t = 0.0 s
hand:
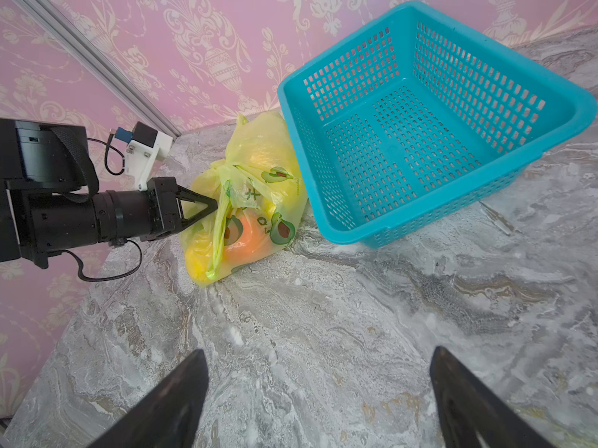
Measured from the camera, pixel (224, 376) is 13.8 inches away.
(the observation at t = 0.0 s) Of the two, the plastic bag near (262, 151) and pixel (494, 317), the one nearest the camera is pixel (494, 317).
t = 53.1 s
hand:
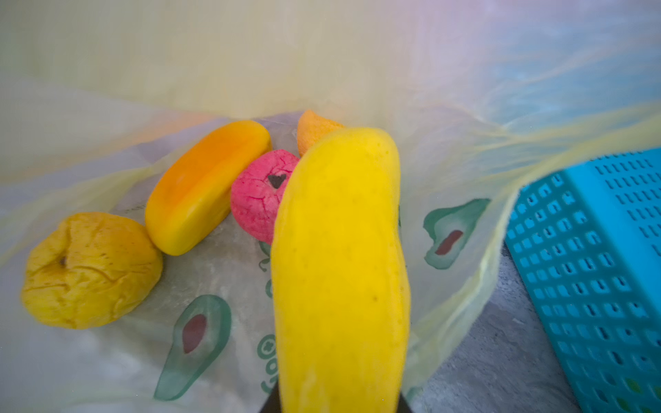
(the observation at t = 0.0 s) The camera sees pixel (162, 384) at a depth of 3.1 inches.
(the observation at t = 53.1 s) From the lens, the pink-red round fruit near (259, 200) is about 6.3 inches away.
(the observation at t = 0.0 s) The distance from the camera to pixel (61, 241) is 11.4 inches.
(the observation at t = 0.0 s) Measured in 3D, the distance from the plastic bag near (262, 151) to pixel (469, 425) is 15.3 inches.
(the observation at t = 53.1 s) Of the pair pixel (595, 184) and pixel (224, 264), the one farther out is pixel (224, 264).
